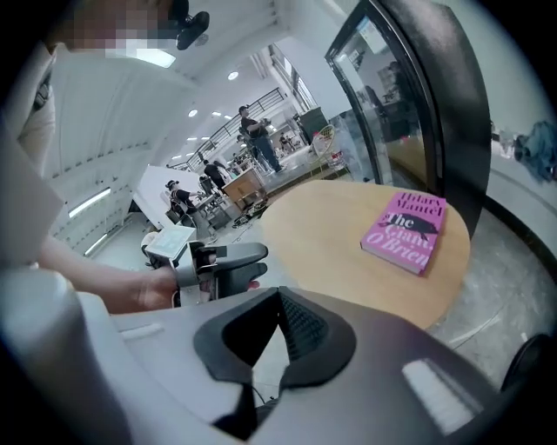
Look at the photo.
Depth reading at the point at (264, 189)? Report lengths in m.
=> about 2.687m
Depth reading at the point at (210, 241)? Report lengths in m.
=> about 2.857m
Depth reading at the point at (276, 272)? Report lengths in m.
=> about 1.065m
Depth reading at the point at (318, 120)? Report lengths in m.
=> about 2.158m
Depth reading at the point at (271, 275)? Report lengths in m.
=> about 1.076m
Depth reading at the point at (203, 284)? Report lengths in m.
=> about 0.166m
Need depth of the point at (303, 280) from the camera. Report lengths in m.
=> about 0.344m
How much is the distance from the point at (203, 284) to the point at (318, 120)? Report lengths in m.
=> about 3.044m
